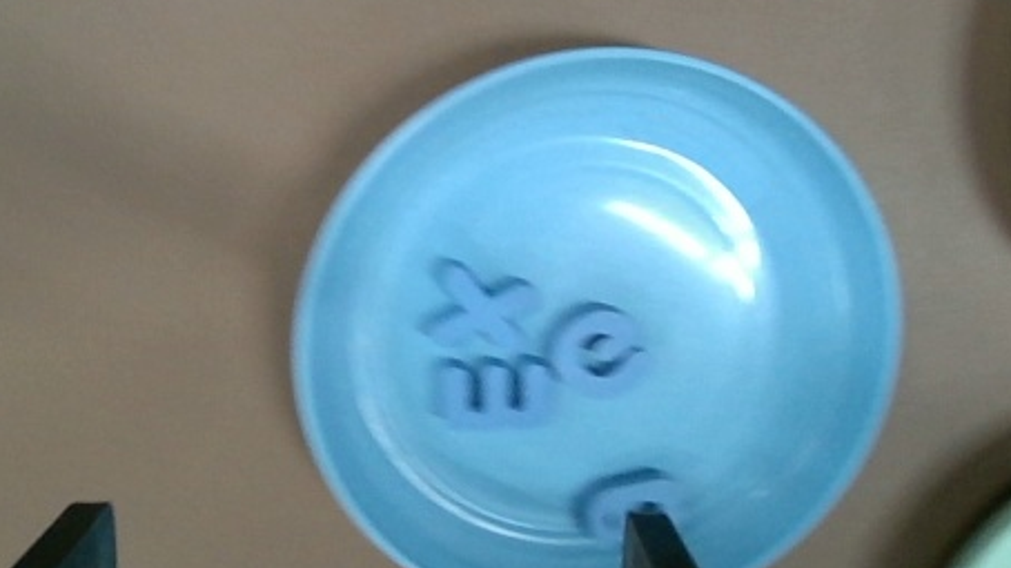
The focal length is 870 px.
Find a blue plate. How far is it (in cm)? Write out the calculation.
Pixel: (600, 292)
Edge pixels: (302, 413), (892, 251)
Apparent size = √((892 − 302)² + (413 − 251)²) = 612 px
Real size ≈ 19.7 cm
Depth = focal length × real size / apparent size = 870 × 19.7 / 612 = 28.0 cm
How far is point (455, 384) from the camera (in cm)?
29.7
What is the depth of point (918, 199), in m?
0.30
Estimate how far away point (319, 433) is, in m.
0.28
